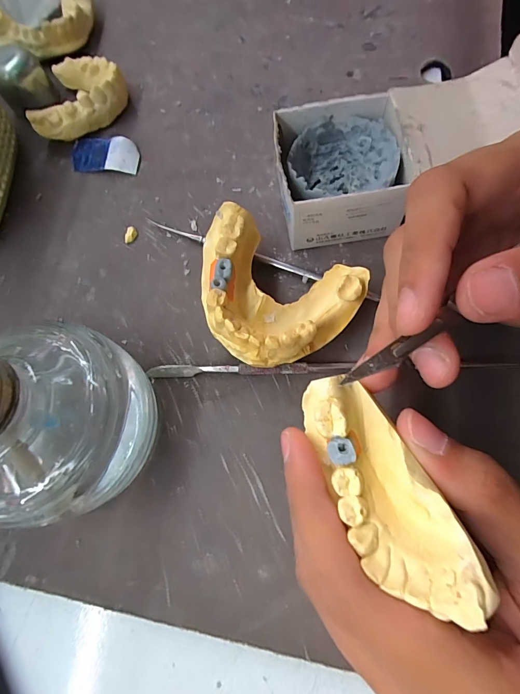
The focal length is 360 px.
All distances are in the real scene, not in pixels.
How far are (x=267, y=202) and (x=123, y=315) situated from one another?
0.097 meters

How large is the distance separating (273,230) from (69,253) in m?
0.110

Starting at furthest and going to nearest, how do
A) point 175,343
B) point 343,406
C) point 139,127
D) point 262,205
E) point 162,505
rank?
1. point 139,127
2. point 262,205
3. point 175,343
4. point 162,505
5. point 343,406

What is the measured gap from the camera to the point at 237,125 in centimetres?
21.3

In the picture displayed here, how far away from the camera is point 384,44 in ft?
0.720

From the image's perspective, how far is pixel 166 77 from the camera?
0.748 feet

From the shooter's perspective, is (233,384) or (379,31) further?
(379,31)

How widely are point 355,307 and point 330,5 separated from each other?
216 millimetres

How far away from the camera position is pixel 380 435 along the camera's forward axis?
0.106 m

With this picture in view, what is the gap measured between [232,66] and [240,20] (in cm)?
3.9

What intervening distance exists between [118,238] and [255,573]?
0.174m

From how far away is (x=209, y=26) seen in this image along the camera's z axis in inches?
9.50

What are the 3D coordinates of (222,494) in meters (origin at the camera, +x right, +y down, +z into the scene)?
(-0.016, 0.062, 0.152)

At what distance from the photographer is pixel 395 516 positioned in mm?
99

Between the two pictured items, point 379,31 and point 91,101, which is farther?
point 379,31

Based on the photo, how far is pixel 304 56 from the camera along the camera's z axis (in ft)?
0.742

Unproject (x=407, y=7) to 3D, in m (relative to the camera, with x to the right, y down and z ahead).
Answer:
(0.093, -0.215, 0.230)

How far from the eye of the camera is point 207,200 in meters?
0.199

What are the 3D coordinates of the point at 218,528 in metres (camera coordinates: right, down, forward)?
(-0.017, 0.074, 0.148)

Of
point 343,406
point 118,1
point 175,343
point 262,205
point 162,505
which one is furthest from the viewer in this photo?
point 118,1

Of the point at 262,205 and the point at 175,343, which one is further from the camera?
the point at 262,205

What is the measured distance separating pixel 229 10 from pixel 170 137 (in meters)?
0.107

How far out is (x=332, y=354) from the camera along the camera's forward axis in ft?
0.549
